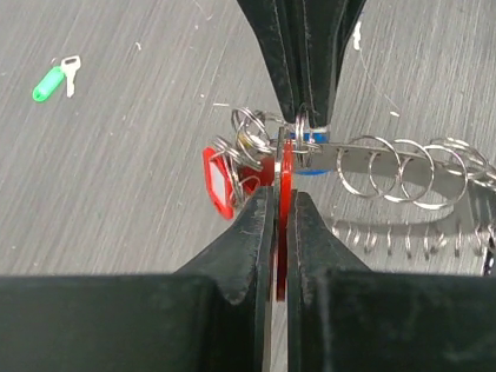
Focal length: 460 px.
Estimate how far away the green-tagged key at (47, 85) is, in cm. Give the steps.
Physical size ≈ 4.7 cm
Endpoints: (35, 100), (61, 70)
Size in pixels = √((61 − 35)² + (100 − 70)²) = 40 px
Distance = focal length × physical size ÷ size in pixels = 460 × 4.7 ÷ 40 = 54.0 cm
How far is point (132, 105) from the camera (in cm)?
49.7
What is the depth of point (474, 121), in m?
0.391
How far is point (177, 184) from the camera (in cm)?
44.8
